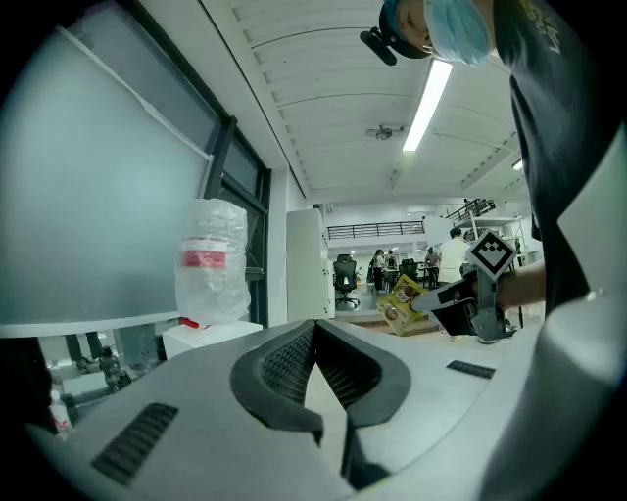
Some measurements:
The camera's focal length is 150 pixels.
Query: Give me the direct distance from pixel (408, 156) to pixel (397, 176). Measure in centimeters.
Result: Roughly 63.9 cm.
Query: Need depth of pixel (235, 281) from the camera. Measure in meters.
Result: Roughly 0.487 m.
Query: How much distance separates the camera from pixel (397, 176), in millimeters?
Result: Roughly 2630 mm.
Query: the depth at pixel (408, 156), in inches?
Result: Roughly 79.1 in.
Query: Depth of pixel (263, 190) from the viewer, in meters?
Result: Roughly 2.015 m.
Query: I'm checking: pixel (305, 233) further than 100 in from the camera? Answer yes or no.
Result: No.
